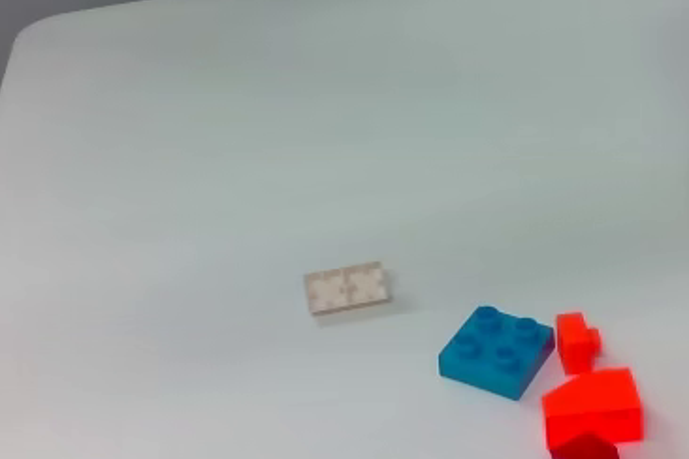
Let's figure out how wide the blue block at (497, 350) is. Measure in cm. A rough figure will do. Return JSON.
Answer: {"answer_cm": 3}
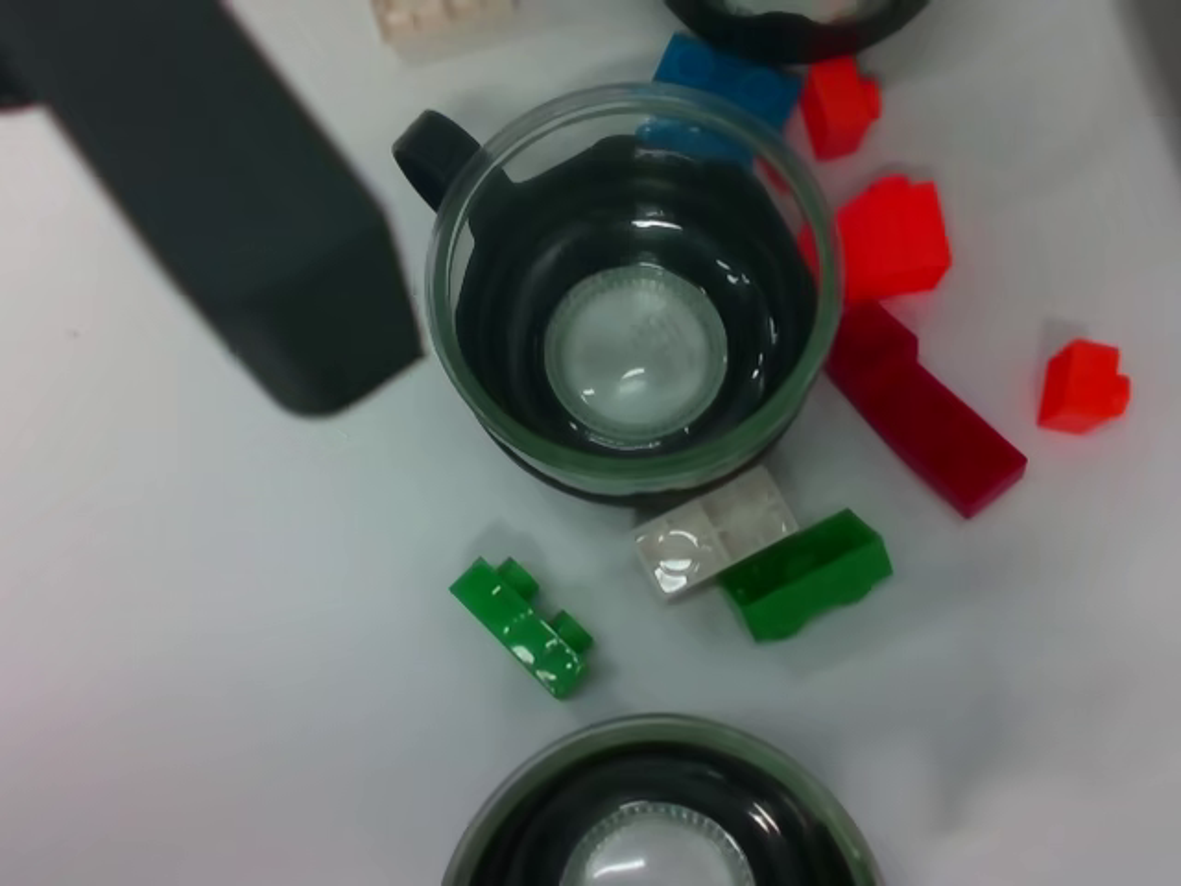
Let's figure out how wide the green block at (831, 563) is. Measure in cm. A rough figure will do. Return JSON.
Answer: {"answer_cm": 2}
